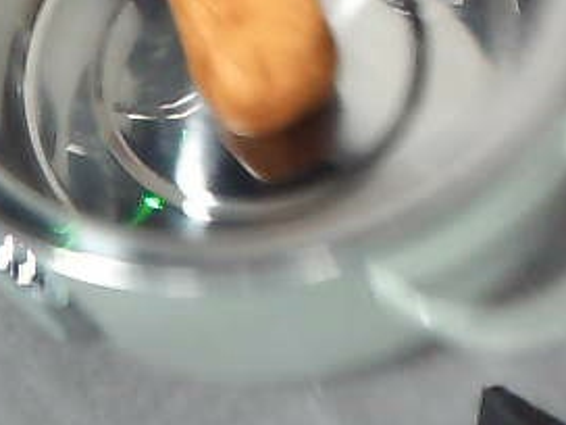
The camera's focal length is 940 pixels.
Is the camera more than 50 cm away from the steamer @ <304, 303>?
no
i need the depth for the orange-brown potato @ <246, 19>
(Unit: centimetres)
31.8 cm
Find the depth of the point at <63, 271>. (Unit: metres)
0.257 m
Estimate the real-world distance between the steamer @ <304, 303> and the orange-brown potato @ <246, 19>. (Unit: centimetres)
10.8 cm
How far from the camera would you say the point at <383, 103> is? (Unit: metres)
0.371 m
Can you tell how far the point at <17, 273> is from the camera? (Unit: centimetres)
27.8 cm
